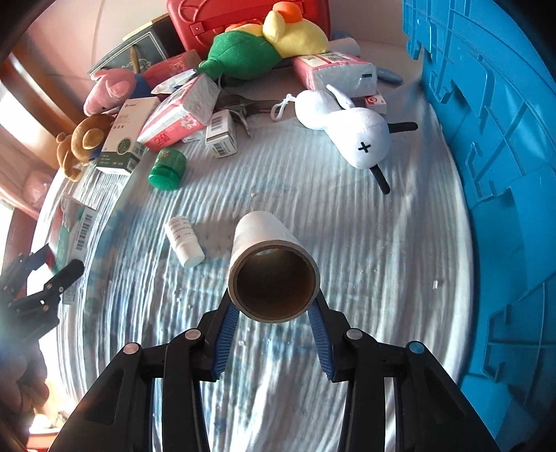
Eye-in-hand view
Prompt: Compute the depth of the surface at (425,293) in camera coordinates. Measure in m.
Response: 0.157 m.

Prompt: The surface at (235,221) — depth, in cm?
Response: 21.7 cm.

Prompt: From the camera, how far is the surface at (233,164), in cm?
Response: 24.5 cm.

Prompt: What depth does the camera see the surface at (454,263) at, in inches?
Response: 6.2 in.

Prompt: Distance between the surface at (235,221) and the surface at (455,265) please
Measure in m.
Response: 0.234 m.

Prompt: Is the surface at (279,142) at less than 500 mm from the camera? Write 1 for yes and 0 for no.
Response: 1

